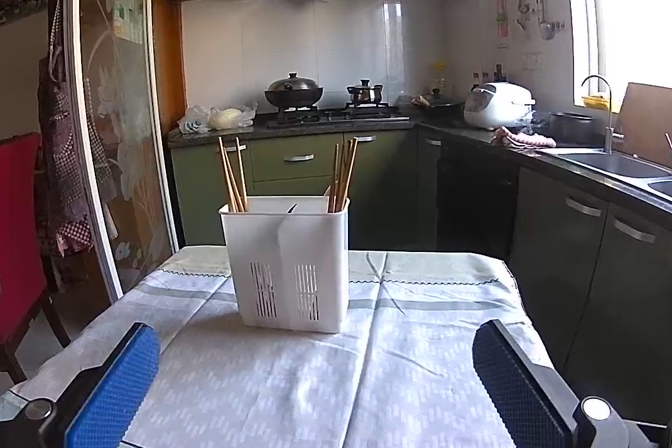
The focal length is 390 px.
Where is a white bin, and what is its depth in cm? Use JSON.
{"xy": [288, 256], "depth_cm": 43.2}
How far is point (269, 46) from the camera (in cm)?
220.8
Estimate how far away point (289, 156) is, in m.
1.906
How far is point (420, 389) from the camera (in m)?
0.358
